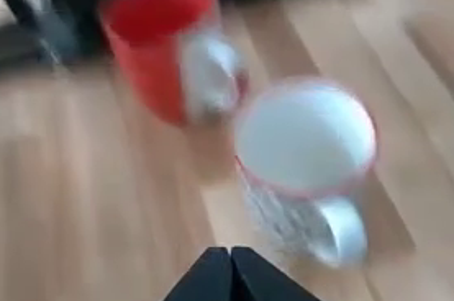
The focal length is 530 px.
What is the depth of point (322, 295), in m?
0.360
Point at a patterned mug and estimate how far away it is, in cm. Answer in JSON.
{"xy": [304, 128], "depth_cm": 33.0}
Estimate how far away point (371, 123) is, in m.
0.303
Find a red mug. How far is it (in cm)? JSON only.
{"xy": [179, 62], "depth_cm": 38.8}
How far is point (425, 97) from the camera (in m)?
0.438
